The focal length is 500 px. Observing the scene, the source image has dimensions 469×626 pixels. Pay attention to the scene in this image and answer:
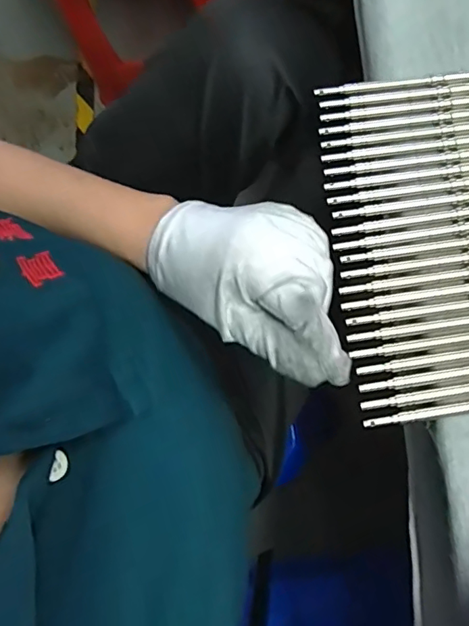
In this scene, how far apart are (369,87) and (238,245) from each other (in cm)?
16.7

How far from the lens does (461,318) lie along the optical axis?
30.9cm

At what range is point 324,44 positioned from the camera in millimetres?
376

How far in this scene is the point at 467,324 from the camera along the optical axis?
1.012 feet

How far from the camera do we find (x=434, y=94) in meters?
0.313

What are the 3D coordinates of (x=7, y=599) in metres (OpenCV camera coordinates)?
(-0.063, 0.079, 0.182)

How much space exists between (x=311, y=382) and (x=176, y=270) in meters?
0.094

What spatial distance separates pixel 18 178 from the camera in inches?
13.19

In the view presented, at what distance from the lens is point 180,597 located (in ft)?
0.795

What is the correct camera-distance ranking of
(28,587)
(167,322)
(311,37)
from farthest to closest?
(311,37)
(167,322)
(28,587)

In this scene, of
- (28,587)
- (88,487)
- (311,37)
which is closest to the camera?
(28,587)

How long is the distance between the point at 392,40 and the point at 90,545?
34.4cm

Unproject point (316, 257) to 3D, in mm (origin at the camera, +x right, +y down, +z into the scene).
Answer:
(47, -33, 275)

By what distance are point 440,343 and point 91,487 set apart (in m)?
0.206

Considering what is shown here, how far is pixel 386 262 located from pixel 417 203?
0.046 m

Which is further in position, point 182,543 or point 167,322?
point 167,322

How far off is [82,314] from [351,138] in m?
0.200

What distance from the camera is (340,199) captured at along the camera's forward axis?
1.045 ft

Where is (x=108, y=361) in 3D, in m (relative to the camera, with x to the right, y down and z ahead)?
(-0.055, 0.018, 0.250)

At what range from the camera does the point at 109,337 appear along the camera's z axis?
257mm

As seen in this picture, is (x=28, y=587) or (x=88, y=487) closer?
(x=28, y=587)

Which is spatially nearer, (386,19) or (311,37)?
(386,19)

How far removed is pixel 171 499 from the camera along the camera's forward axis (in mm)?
253
